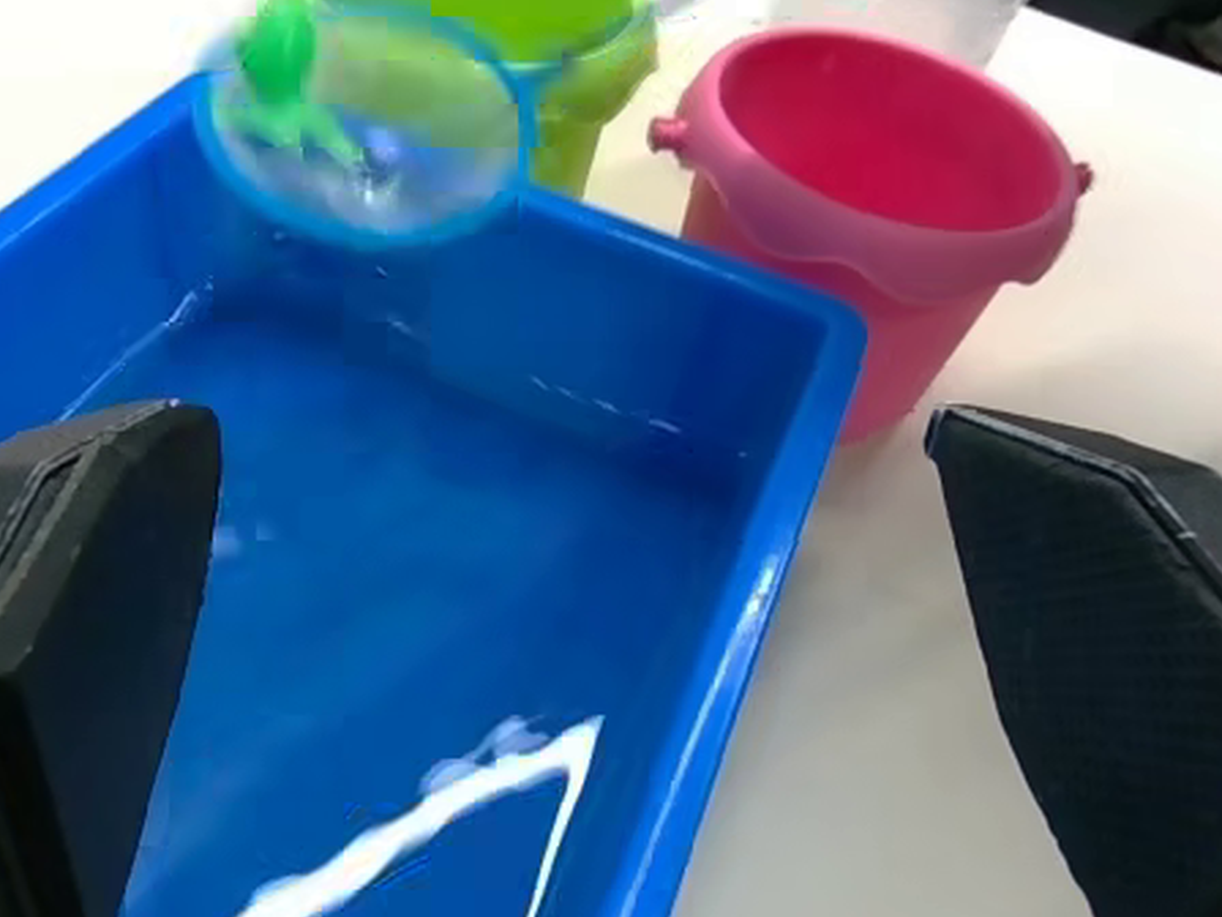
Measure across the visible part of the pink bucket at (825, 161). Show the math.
True span ≈ 10.2 cm
Edge pixels: (719, 55), (977, 313)
Apparent span = √((977 − 719)² + (313 − 55)²) = 365 px
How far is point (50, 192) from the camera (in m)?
0.253
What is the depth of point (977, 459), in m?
0.092
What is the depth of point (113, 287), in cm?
27.7
